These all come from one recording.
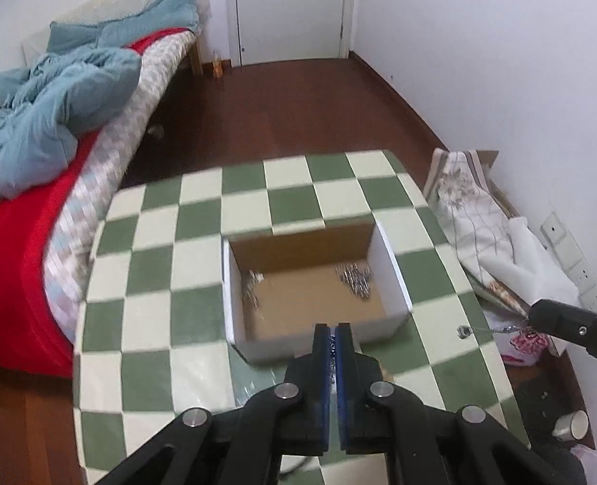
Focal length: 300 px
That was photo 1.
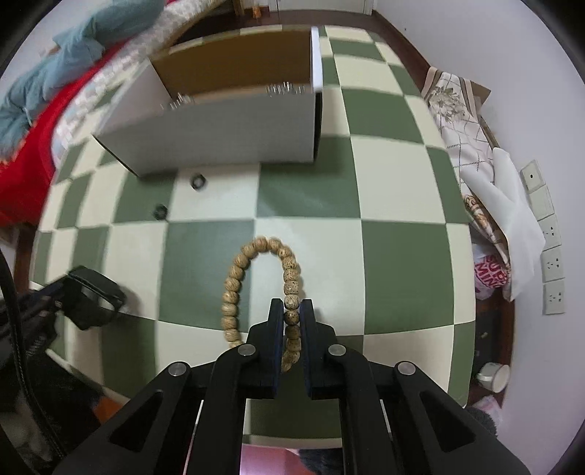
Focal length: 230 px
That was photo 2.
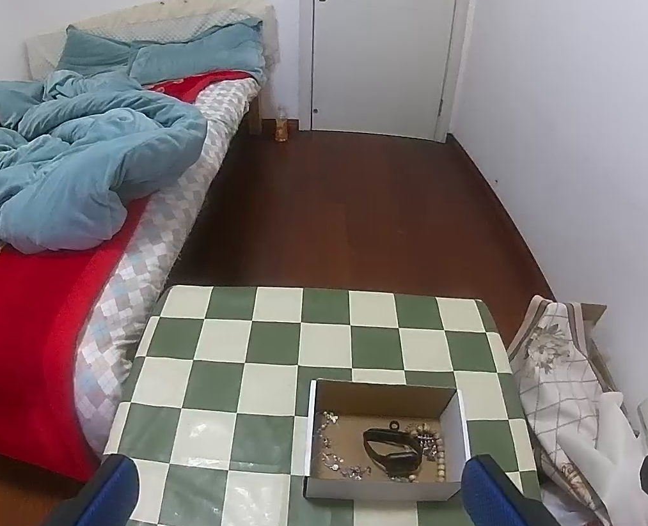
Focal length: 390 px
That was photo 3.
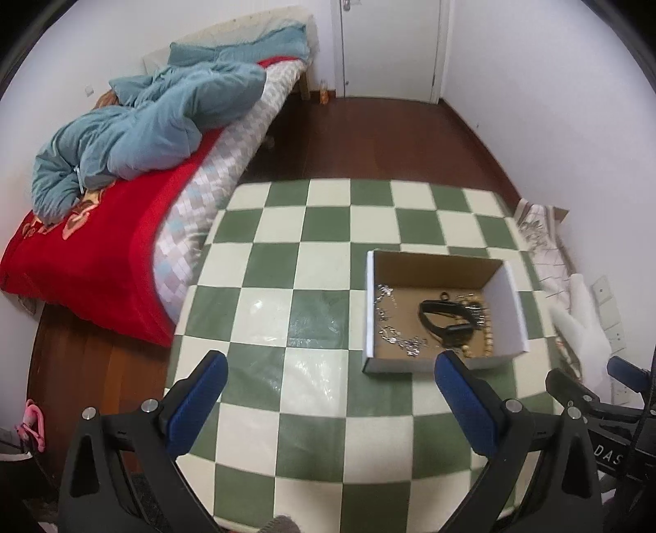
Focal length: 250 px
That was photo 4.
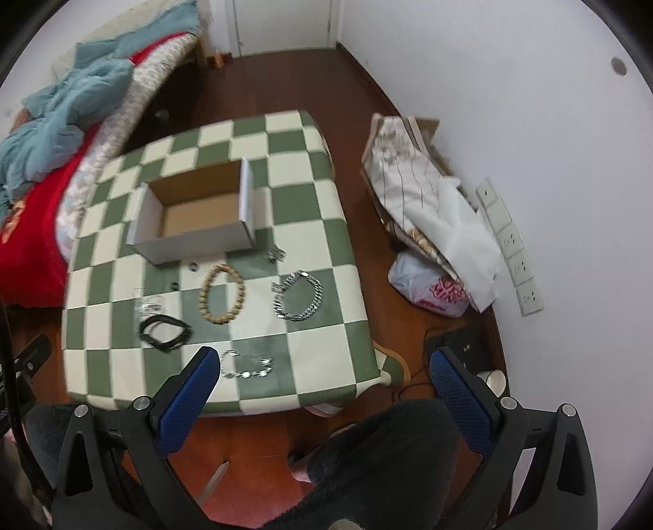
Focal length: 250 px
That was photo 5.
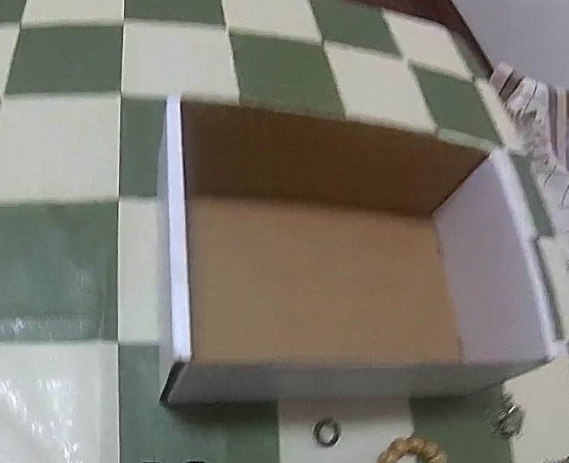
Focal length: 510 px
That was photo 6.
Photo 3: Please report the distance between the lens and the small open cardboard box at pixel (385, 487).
0.355 m
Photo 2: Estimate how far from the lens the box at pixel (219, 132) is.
0.135 m
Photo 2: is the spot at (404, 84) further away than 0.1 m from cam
yes
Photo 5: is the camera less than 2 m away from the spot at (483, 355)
yes
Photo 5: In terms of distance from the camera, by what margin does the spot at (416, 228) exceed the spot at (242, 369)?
0.359 m
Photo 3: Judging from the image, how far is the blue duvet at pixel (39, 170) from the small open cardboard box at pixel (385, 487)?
0.853 m
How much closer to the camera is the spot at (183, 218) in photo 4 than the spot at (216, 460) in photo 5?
0.174 m
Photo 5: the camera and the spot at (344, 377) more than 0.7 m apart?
no
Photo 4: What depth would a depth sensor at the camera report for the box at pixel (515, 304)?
0.232 m
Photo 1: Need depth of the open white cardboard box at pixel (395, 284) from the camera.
0.299 m
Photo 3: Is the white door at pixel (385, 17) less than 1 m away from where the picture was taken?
no
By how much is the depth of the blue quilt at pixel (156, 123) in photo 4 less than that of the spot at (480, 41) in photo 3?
1.454 m
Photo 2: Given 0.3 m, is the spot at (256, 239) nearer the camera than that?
yes
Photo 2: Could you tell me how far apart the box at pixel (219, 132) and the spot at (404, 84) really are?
0.233 m
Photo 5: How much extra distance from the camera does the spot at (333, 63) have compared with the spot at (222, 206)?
1.062 m
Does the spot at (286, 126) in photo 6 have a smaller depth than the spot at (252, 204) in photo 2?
no
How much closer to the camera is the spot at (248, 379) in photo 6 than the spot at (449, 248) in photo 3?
1.355 m
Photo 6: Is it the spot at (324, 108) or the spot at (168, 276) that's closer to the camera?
the spot at (168, 276)
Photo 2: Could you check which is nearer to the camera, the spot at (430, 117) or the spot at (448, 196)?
the spot at (448, 196)
